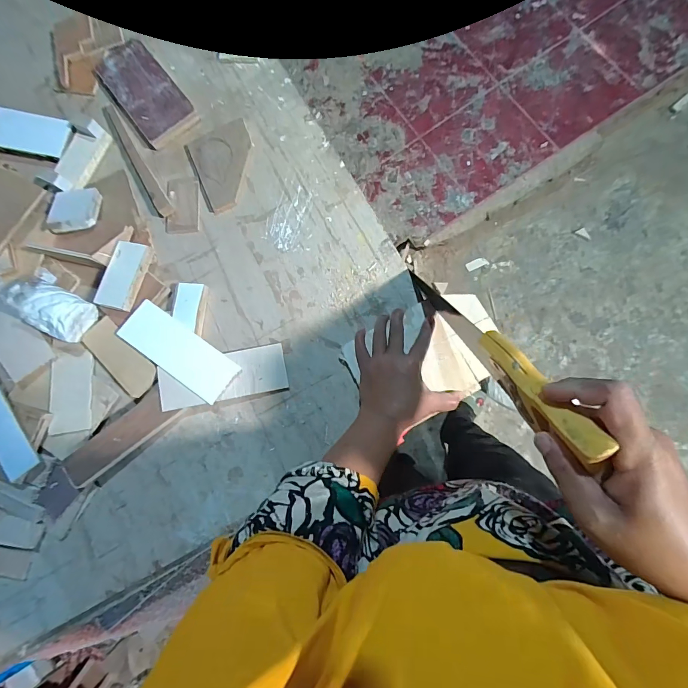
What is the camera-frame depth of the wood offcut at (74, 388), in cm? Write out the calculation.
Edge pixels: (72, 354), (69, 433)
Actual size across the line of sight ≈ 11.5 cm
Apparent size = √((72 - 69)² + (433 - 354)²) = 79 px
Focal length ≈ 370 px
Depth = focal length · actual size / apparent size = 370 · 11.5 / 79 = 53.9 cm
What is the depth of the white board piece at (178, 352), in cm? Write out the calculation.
Edge pixels: (129, 316), (226, 388)
Actual size across the line of sight ≈ 17.0 cm
Apparent size = √((226 - 129)² + (388 - 316)²) = 121 px
Depth = focal length · actual size / apparent size = 370 · 17.0 / 121 = 52.0 cm
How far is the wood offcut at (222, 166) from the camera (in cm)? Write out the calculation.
Edge pixels: (206, 133), (234, 205)
Actual size across the line of sight ≈ 12.2 cm
Apparent size = √((234 - 206)² + (205 - 133)²) = 77 px
Depth = focal length · actual size / apparent size = 370 · 12.2 / 77 = 58.6 cm
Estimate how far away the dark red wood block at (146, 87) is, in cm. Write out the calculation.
Edge pixels: (109, 49), (176, 135)
Actual size across the line of sight ≈ 18.0 cm
Apparent size = √((176 - 109)² + (135 - 49)²) = 109 px
Depth = focal length · actual size / apparent size = 370 · 18.0 / 109 = 61.1 cm
